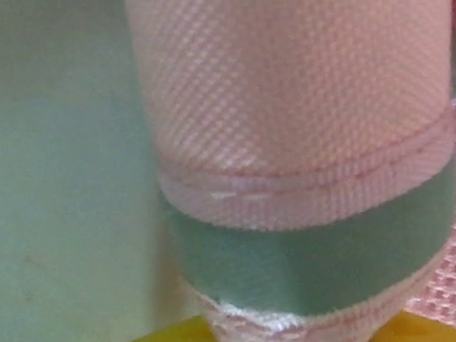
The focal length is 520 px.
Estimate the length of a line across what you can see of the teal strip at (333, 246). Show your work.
True span ≈ 3.7 cm
Opposite edges: (184, 271), (450, 227)
Span in pixels = √((450 - 184)² + (271 - 227)²) = 270 px
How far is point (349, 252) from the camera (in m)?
0.06
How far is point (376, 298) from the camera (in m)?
0.07
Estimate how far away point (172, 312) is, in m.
0.10
